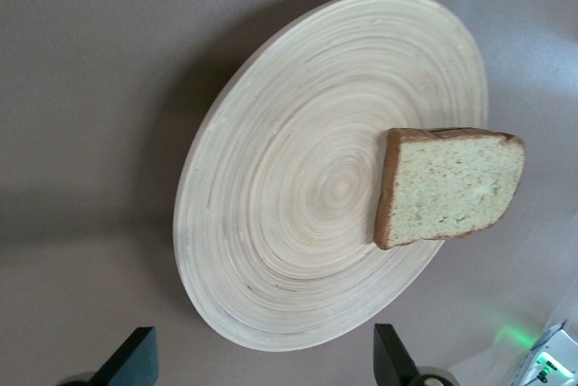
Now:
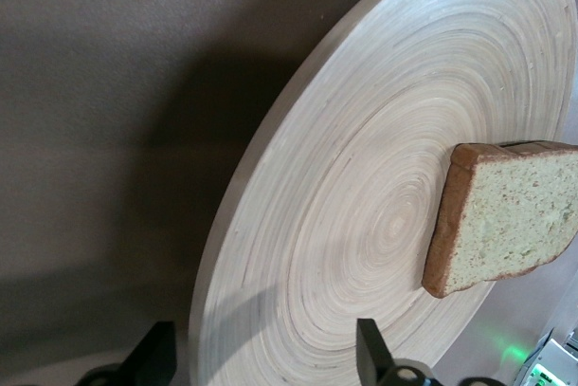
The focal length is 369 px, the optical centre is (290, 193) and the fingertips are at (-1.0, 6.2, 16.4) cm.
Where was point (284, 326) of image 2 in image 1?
[247, 248]
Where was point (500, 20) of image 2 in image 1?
[402, 39]
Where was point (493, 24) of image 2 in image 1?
[396, 42]
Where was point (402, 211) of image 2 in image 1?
[345, 178]
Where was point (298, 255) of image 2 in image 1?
[254, 197]
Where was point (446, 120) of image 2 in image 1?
[375, 110]
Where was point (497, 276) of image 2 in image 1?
[435, 236]
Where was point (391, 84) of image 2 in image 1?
[315, 85]
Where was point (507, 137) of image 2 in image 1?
[438, 125]
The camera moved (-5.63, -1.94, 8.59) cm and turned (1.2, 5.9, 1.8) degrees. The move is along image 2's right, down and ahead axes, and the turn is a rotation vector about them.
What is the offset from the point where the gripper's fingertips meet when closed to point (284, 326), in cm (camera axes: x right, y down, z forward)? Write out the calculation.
Match in image 1: (247, 248)
Lens distortion: small
Corrected for the turn = (247, 248) rotated by (-1.2, -5.9, -1.8) degrees = (210, 259)
Disparity in x = 210 - 284 = -74 px
Pixels from centre = 210 - 290 = -80 px
Depth = (focal length * move right - pixels from centre * move ahead) / disparity = (369 * (-5.63) - (-80) * 8.59) / (-74) = (-2077.47 - (-687.2)) / (-74) = -1390.27 / (-74) = 18.8 cm
Right of the camera = (x - centre x) * depth / focal length = (284 - 290) * 18.8 / 369 = -0.3 cm
Down from the camera = (y - centre y) * depth / focal length = (326 - 193) * 18.8 / 369 = 6.8 cm
From the fingertips = (right, down, depth) - fingertips = (-0.3, 6.8, 18.8) - (-1.0, 6.2, 16.4) = (0.7, 0.6, 2.4) cm
If I closed now, would that point be between the fingertips? no
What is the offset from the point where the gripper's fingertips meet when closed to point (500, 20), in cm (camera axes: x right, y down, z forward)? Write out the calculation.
Match in image 1: (402, 39)
Lens distortion: small
Corrected for the turn = (402, 39) rotated by (-1.2, -5.9, -1.8) degrees = (356, 49)
Disparity in x = 356 - 500 = -144 px
Pixels from centre = 356 - 290 = 66 px
Depth = (focal length * move right - pixels from centre * move ahead) / disparity = (369 * (-5.63) - 66 * 8.59) / (-144) = (-2077.47 - 566.94) / (-144) = -2644.41 / (-144) = 18.4 cm
Right of the camera ~ 10.7 cm
Down from the camera ~ -8.8 cm
From the fingertips = (right, down, depth) - fingertips = (10.7, -8.8, 18.4) - (-1.0, 6.2, 16.4) = (11.7, -15.0, 2.0) cm
If I closed now, would that point be between the fingertips? no
